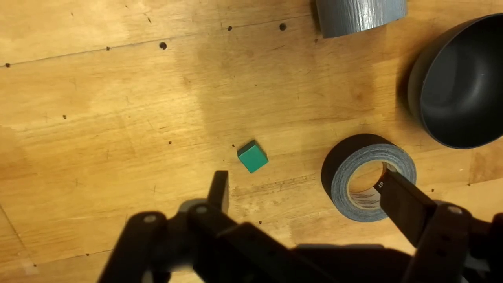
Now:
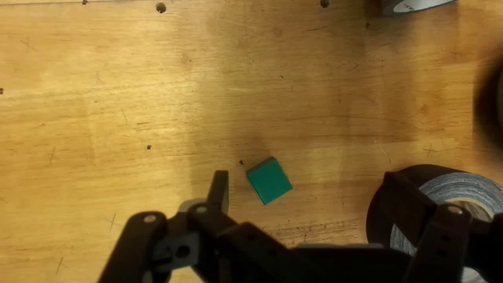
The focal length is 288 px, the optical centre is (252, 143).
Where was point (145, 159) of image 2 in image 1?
[169, 150]
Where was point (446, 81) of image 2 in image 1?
[376, 75]
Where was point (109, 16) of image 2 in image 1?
[127, 56]
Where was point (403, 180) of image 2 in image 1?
on the gripper
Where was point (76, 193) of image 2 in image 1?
[127, 176]
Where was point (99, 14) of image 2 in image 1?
[120, 56]
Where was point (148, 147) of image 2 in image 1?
[169, 142]
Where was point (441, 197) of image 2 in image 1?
[364, 161]
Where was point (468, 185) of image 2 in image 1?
[381, 151]
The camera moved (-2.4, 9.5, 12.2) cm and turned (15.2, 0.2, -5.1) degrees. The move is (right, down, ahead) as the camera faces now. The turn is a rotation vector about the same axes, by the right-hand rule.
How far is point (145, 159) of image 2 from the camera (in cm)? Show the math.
Same point in image 1: (169, 150)
Lens distortion: small
With the camera's turn undone = (169, 150) rotated by (-15.2, -0.2, 5.1) degrees = (161, 221)
Shift in y = 221 - 159 = 62 px
Pixels from centre = 221 - 143 = 78 px
Depth = (focal length * move down - pixels from centre * move ahead) / shift = (288 * 9.5 - 78 * 12.2) / 62 = (2736 - 951.6) / 62 = 1784.4 / 62 = 28.8 cm
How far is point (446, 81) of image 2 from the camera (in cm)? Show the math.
Same point in image 1: (376, 75)
Lens distortion: small
With the camera's turn undone = (376, 75) rotated by (-15.2, -0.2, 5.1) degrees = (374, 163)
Shift in y = 163 - 81 = 82 px
Pixels from centre = 163 - 143 = 20 px
Depth = (focal length * move down - pixels from centre * move ahead) / shift = (288 * 9.5 - 20 * 12.2) / 82 = (2736 - 244) / 82 = 2492 / 82 = 30.4 cm
